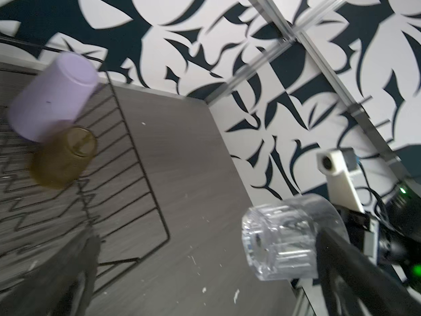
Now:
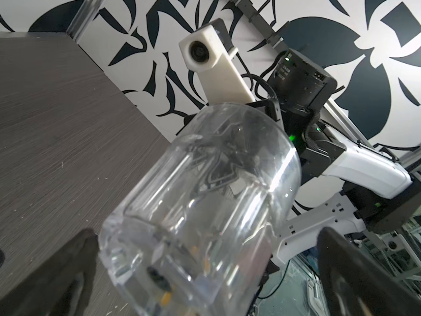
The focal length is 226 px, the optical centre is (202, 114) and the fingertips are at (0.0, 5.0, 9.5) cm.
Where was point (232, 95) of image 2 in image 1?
[345, 201]
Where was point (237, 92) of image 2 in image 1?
[349, 201]
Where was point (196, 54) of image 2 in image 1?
[325, 164]
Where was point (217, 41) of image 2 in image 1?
[341, 161]
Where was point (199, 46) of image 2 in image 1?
[327, 160]
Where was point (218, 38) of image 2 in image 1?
[342, 159]
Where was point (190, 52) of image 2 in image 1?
[322, 161]
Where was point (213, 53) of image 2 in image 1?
[334, 166]
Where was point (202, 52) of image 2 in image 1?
[328, 164]
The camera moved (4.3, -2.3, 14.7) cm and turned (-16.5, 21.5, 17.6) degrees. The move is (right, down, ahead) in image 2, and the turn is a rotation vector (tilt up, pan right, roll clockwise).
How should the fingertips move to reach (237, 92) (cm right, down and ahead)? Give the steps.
In image 1: (349, 201)
Lens distortion: small, but non-square pixels can throw off triangulation
Depth: about 22.0 cm
Right of the camera = (x - centre x) * depth / focal length = (237 - 202) * 22.0 / 226 = 3.4 cm
Down from the camera = (y - centre y) * depth / focal length = (92 - 114) * 22.0 / 226 = -2.1 cm
Offset = (right, down, depth) - fingertips = (3.4, -2.1, 22.0) - (0.0, 5.0, 9.5) = (3.4, -7.1, 12.5) cm
Between the fingers? no
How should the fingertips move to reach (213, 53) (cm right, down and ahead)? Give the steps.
In image 1: (334, 166)
Lens distortion: small
Without the rotation = (334, 166) rotated by (16.5, -21.5, -17.6) degrees = (236, 73)
Parallax in x = 236 - 213 = 23 px
Pixels from centre = 236 - 202 = 34 px
Depth = (focal length * move right - pixels from centre * move ahead) / parallax = (226 * 4.3 - 34 * 14.7) / 23 = (971.8 - 499.8) / 23 = 472 / 23 = 20.5 cm
Right of the camera: about 0.9 cm
Down from the camera: about -5.2 cm
Offset = (right, down, depth) - fingertips = (0.9, -5.2, 20.5) - (0.0, 5.0, 9.5) = (0.9, -10.2, 11.0) cm
Between the fingers? no
